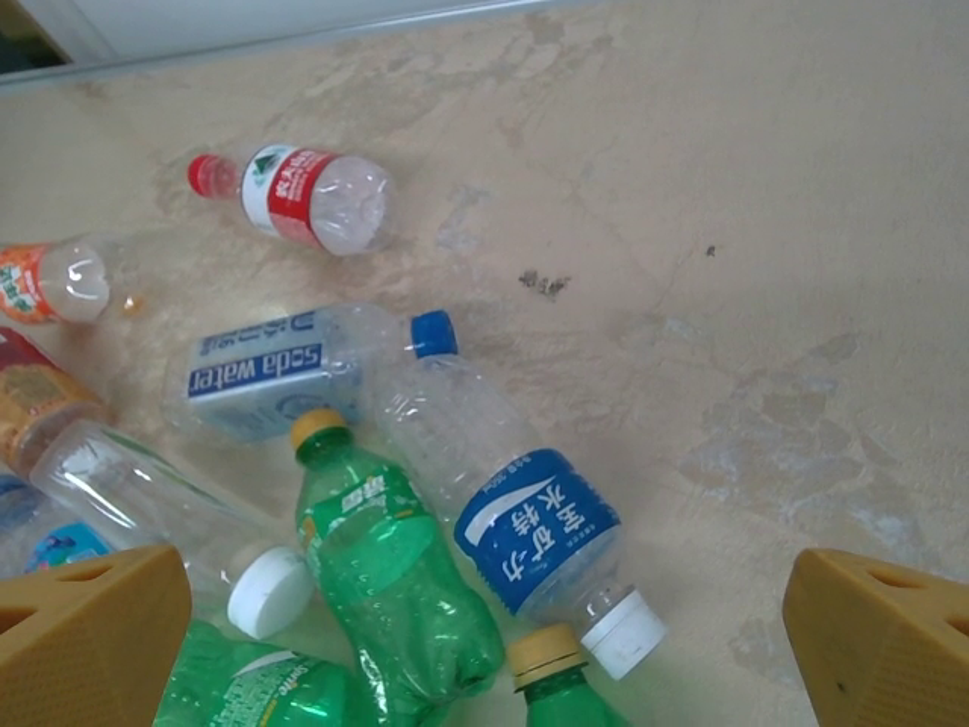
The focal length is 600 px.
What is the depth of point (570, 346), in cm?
34.3
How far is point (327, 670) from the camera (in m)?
0.256
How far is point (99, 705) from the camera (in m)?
0.075
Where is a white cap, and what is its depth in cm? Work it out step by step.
Pixel: (630, 629)
Opposite edges: (598, 660), (652, 611)
Size in pixels = sqrt((652 - 598)^2 + (660 - 611)^2) = 73 px
Real size ≈ 2.9 cm
Depth = focal length * real size / size in pixels = 600 * 2.9 / 73 = 23.8 cm
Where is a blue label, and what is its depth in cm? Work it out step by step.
Pixel: (536, 511)
Opposite edges: (477, 567), (582, 478)
Size in pixels = sqrt((582 - 477)^2 + (567 - 478)^2) = 138 px
Real size ≈ 5.8 cm
Depth = focal length * real size / size in pixels = 600 * 5.8 / 138 = 25.2 cm
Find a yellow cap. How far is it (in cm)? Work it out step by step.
Pixel: (547, 652)
Opposite edges: (511, 666), (578, 641)
Size in pixels = sqrt((578 - 511)^2 + (666 - 641)^2) = 72 px
Real size ≈ 2.8 cm
Depth = focal length * real size / size in pixels = 600 * 2.8 / 72 = 23.3 cm
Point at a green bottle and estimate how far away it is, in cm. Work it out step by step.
Pixel: (421, 632)
Opposite edges: (320, 590), (442, 539)
Size in pixels = sqrt((442 - 320)^2 + (590 - 539)^2) = 132 px
Real size ≈ 5.7 cm
Depth = focal length * real size / size in pixels = 600 * 5.7 / 132 = 25.9 cm
